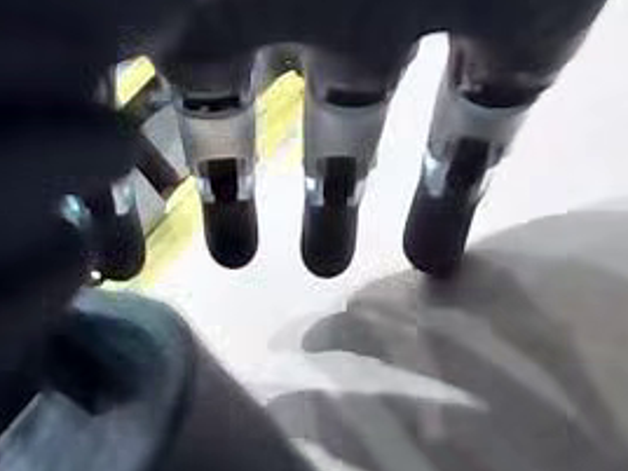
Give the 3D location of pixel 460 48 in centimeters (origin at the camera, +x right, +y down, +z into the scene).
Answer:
(1.5, -2.0, 8.8)

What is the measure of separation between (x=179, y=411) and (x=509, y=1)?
2.25 inches

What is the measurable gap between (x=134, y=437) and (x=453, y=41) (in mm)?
61

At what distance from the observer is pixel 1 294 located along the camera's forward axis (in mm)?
58

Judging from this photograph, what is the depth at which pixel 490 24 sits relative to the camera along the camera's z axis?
79 millimetres

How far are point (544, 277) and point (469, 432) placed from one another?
5.0 cm

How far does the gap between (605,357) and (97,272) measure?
98 mm

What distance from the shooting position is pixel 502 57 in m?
0.086

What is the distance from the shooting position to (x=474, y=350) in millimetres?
115

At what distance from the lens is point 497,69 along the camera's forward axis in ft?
0.295

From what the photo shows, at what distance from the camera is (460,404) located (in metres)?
0.108

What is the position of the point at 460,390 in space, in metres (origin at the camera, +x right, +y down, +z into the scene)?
(0.022, 0.023, 0.110)

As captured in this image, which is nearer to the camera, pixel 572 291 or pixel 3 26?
pixel 3 26

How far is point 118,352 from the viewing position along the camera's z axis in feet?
0.347

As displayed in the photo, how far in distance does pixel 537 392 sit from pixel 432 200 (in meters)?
0.066

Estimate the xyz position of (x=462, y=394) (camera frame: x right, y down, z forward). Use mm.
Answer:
(22, 24, 110)

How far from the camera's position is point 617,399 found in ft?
0.306

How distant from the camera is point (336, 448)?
116 mm

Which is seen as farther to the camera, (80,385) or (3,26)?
(80,385)

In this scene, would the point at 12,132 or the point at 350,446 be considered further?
the point at 350,446
